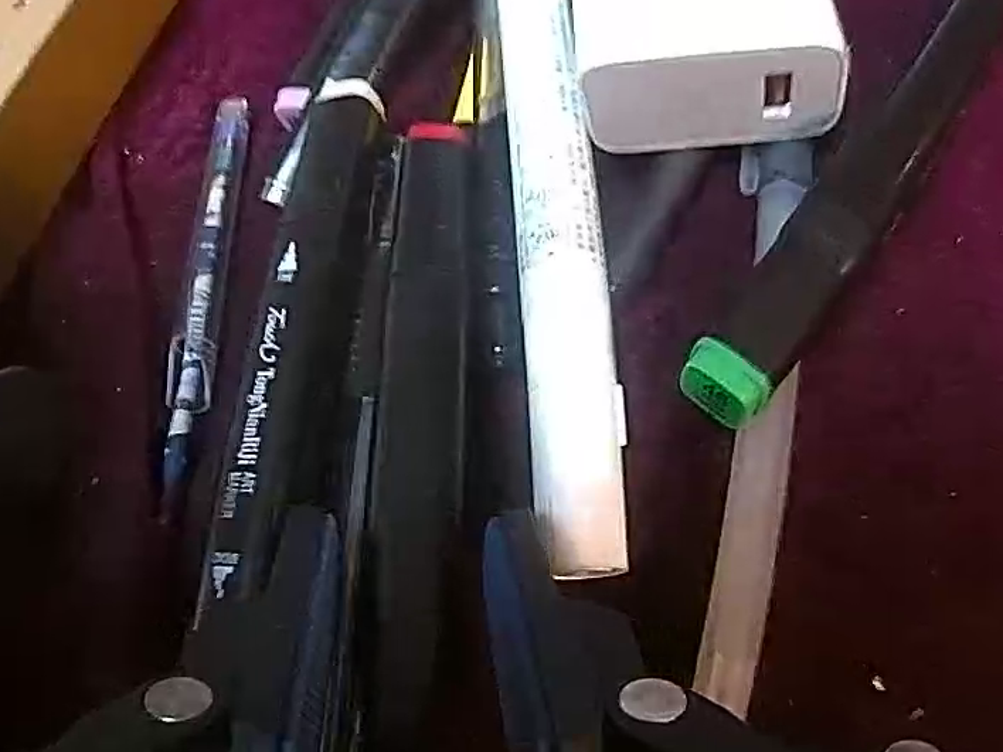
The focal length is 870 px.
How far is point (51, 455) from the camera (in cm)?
9.8
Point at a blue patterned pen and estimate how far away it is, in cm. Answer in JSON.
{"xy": [201, 278], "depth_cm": 18.6}
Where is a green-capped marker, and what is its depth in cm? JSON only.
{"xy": [867, 179], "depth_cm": 12.5}
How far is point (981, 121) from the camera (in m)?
0.142
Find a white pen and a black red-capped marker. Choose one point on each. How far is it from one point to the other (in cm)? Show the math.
White pen: pixel (556, 235), depth ≈ 14.2 cm
Black red-capped marker: pixel (414, 462), depth ≈ 12.5 cm
Gap across the image ≈ 4.2 cm
Depth gap = 14.2 - 12.5 = 1.7 cm
Straight-line distance = √(gap across the image² + depth gap²) = √(4.2² + 1.7²) = 4.5 cm
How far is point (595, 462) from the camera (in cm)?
12.5
